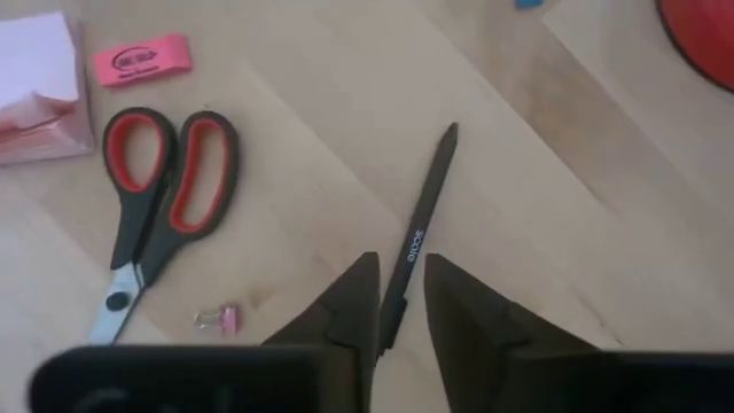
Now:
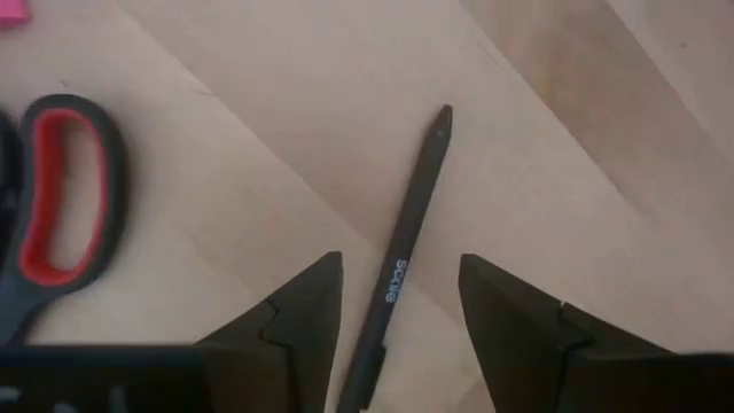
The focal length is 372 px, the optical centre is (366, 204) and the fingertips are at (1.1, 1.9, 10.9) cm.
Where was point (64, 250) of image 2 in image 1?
[191, 213]
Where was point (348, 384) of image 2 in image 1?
[377, 324]
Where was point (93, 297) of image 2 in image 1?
[205, 247]
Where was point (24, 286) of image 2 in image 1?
[168, 232]
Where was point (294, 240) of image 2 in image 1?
[343, 214]
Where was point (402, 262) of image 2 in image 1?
[420, 232]
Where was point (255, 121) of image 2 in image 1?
[323, 132]
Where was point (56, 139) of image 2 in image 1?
[198, 139]
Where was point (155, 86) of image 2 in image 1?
[260, 109]
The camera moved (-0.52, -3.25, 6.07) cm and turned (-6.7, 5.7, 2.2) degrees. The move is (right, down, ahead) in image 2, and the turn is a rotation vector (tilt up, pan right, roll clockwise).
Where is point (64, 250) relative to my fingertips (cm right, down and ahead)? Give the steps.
In image 1: (191, 213)
Lens distortion: small
Corrected for the turn = (191, 213) rotated by (6.7, -5.7, -2.2) degrees = (142, 177)
Shift in x = 142 - 64 = 78 px
Pixels from centre = 142 - 366 = -224 px
Depth = (focal length * move right - pixels from centre * move ahead) / shift = (372 * (-0.52) - (-224) * 6.07) / 78 = (-193.44 - (-1359.68)) / 78 = 1166.24 / 78 = 15.0 cm
Right of the camera = (x - centre x) * depth / focal length = (64 - 366) * 15.0 / 372 = -12.2 cm
Down from the camera = (y - centre y) * depth / focal length = (250 - 204) * 15.0 / 372 = 1.9 cm
From the fingertips = (right, down, depth) - fingertips = (-12.2, 1.9, 15.0) - (1.1, 1.9, 10.9) = (-13.3, 0.0, 4.1) cm
Between the fingers? no
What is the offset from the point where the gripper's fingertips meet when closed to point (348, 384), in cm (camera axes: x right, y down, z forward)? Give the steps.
In image 1: (377, 324)
Lens distortion: small
Corrected for the turn = (377, 324) rotated by (6.7, -5.7, -2.2) degrees = (344, 278)
Shift in y = 278 - 384 = -106 px
Pixels from centre = 278 - 204 = 74 px
Depth = (focal length * move down - pixels from centre * move ahead) / shift = (372 * (-3.25) - 74 * 6.07) / (-106) = (-1209 - 449.18) / (-106) = -1658.18 / (-106) = 15.6 cm
Right of the camera = (x - centre x) * depth / focal length = (348 - 366) * 15.6 / 372 = -0.8 cm
Down from the camera = (y - centre y) * depth / focal length = (384 - 204) * 15.6 / 372 = 7.5 cm
From the fingertips = (right, down, depth) - fingertips = (-0.8, 7.5, 15.6) - (1.1, 1.9, 10.9) = (-1.9, 5.6, 4.7) cm
Between the fingers? no
